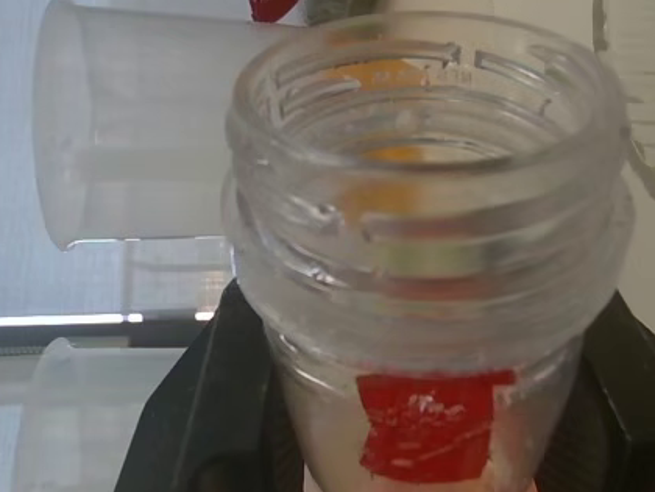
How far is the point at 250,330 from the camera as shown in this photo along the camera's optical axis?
0.226ft

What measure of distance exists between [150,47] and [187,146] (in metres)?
0.075

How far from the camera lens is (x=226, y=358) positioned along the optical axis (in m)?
0.066

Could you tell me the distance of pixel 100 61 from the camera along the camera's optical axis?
1.279 ft

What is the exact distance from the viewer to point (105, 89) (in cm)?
38.3

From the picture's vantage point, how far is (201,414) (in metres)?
0.062

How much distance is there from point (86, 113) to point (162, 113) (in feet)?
0.149

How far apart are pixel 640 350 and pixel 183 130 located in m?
0.356

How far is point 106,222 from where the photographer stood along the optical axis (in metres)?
0.397

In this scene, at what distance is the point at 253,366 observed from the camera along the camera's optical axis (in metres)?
0.065

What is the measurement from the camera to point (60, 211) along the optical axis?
1.267 ft

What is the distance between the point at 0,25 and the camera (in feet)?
2.689

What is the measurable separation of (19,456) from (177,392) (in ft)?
1.199

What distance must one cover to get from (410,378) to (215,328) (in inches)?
0.91

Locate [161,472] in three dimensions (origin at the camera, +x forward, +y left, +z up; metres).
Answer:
(0.059, 0.015, -0.021)

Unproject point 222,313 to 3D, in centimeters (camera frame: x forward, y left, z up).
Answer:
(7.1, 1.2, -0.8)

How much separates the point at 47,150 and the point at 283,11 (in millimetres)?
219

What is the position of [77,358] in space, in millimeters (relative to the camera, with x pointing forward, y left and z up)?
(452, 179, -80)
